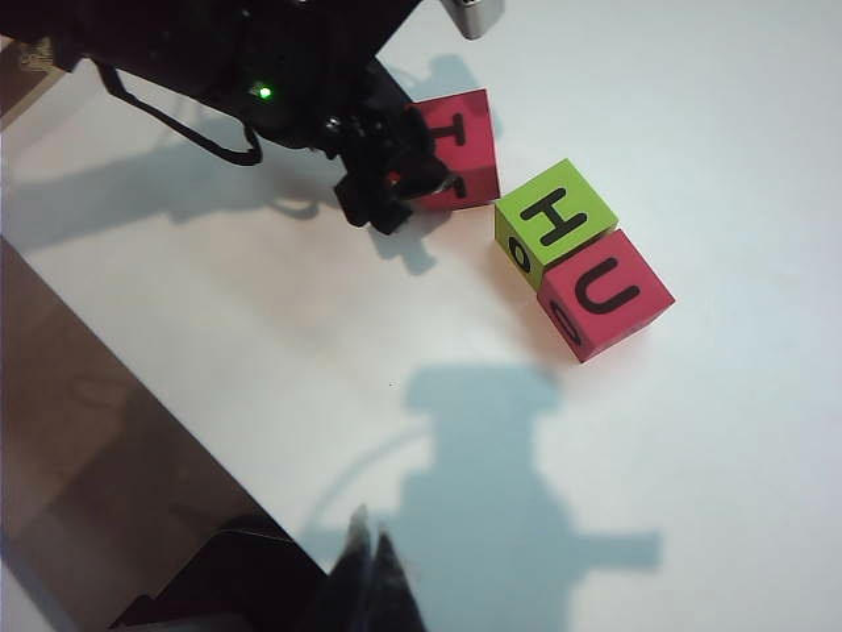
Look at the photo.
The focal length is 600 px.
In order to be centred horizontally, the pinkish-red block seen at column 600, row 295 would have to be shifted to the left.
the way the lime green block seen at column 550, row 216 has to move sideways to be horizontally centred in the shot: left.
